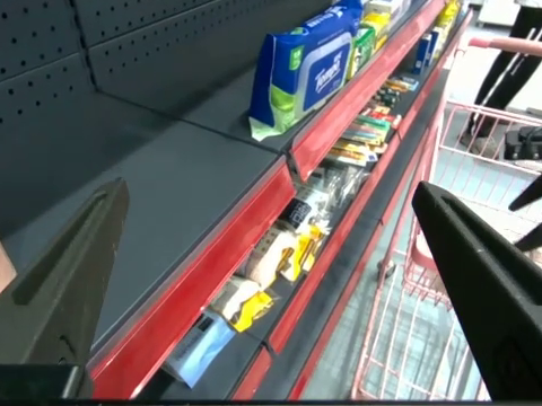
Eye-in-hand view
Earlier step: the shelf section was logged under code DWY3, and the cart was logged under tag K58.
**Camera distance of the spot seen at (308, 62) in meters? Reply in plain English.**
Roughly 0.392 metres from the viewpoint.

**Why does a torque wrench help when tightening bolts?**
It lets you tighten a bolt to a set torque, so it is neither too loose nor overtightened.

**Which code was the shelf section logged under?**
The shelf section was logged under code DWY3.

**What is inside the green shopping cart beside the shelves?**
The cart is pink or red, not green.

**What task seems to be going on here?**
A gripper seems to be stocking or picking packaged goods at a store shelf, with a cart alongside.

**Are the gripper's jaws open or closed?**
Open

